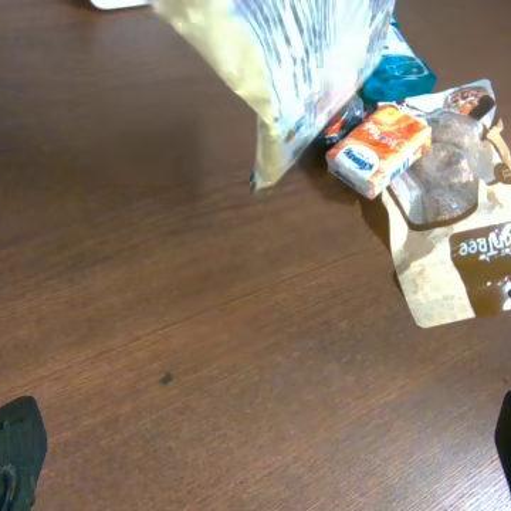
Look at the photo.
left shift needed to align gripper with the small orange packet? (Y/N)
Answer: N
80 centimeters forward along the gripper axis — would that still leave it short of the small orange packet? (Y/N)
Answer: N
